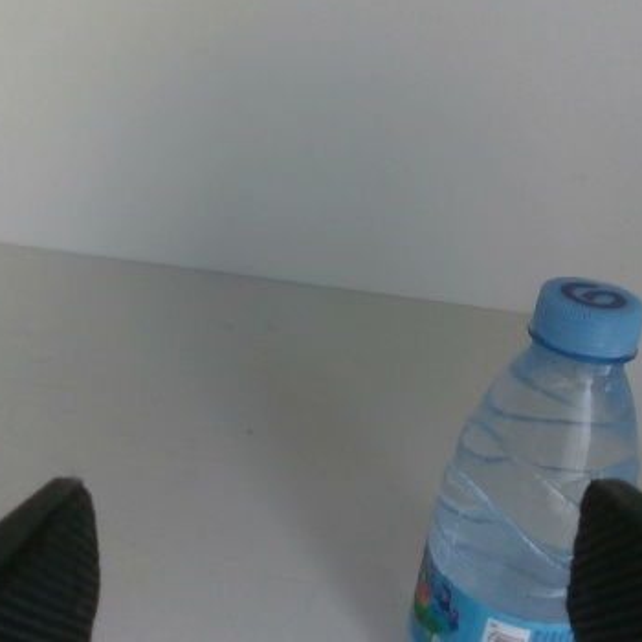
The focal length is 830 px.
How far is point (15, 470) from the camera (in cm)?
39.6
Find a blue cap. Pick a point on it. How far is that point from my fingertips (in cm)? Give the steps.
Where the fingertips would meet: pixel (342, 532), depth: about 11.9 cm
Blue cap: pixel (587, 312), depth: about 23.4 cm
Forward = object depth - fingertip depth = 23.4 - 11.9 = 11.5 cm
Right of the fingertips: about 7.5 cm
Down from the fingertips: about -3.1 cm
Straight-line distance = sqrt(forward^2 + right^2 + down^2) = sqrt(11.5^2 + 7.5^2 + (-3.1)^2) = 14.1 cm
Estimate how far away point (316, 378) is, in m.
0.521
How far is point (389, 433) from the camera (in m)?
0.474
